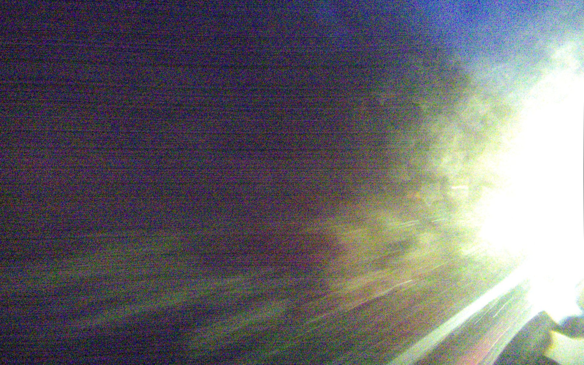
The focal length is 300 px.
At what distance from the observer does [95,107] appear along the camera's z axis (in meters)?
6.40

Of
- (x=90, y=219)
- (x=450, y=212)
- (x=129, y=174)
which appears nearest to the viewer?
(x=90, y=219)

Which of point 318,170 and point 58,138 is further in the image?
point 318,170

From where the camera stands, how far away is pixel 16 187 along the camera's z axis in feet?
12.5

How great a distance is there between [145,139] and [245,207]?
2.56 meters

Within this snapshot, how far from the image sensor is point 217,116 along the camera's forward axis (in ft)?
29.2

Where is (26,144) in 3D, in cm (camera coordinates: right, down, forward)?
(-395, -51, 456)

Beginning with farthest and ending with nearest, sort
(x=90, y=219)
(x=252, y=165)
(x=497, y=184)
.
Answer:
1. (x=497, y=184)
2. (x=252, y=165)
3. (x=90, y=219)

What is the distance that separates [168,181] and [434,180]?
906cm

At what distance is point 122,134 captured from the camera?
623 centimetres

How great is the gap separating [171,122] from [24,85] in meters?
2.80

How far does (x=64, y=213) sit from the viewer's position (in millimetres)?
3627

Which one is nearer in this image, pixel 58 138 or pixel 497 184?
pixel 58 138

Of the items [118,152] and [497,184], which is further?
[497,184]

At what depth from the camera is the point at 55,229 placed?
3426 millimetres

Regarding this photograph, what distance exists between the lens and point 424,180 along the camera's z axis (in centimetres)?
1078

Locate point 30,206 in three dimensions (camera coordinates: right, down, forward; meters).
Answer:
(-3.04, 0.31, 3.56)

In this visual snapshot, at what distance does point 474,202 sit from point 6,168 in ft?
38.6

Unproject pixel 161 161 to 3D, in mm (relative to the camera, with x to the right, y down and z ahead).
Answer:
(-2451, -328, 5864)

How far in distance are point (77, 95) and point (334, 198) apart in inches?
235

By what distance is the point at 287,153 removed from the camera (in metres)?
8.19

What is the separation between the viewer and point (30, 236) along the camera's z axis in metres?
3.32

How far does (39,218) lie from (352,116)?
8.07 m
